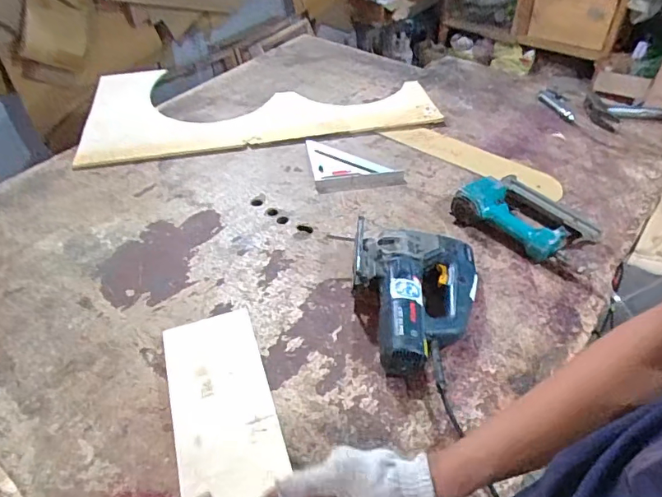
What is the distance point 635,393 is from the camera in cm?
38.9

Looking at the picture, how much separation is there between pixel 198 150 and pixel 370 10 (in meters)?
1.80

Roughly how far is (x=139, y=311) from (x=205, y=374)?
180 mm

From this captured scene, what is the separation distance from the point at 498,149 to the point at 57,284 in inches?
34.72

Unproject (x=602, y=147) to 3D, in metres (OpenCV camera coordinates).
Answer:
(0.564, -0.209, 1.008)

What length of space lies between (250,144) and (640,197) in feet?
2.57

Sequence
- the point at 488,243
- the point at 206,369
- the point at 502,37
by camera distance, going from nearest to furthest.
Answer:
the point at 206,369
the point at 488,243
the point at 502,37

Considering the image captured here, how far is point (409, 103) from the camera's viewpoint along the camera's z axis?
1145 millimetres

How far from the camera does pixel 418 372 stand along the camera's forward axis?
67.0 centimetres

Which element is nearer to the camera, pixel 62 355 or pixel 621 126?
pixel 62 355

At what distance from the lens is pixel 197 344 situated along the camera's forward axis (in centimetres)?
69.0

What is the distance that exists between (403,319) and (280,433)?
8.43 inches

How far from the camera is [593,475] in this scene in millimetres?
302

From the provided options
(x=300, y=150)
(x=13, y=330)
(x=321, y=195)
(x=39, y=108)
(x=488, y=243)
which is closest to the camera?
(x=13, y=330)

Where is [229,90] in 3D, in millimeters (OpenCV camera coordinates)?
(-261, -408, 1249)

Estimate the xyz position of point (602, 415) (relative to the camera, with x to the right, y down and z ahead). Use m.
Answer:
(0.222, 0.136, 0.397)

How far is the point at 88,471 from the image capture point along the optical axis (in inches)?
23.05

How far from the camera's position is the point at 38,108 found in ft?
4.86

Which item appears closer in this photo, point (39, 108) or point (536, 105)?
point (536, 105)

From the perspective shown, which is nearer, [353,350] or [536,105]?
[353,350]

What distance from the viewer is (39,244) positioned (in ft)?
2.83

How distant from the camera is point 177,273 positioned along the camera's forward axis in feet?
2.65

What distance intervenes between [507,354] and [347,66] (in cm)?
92.1
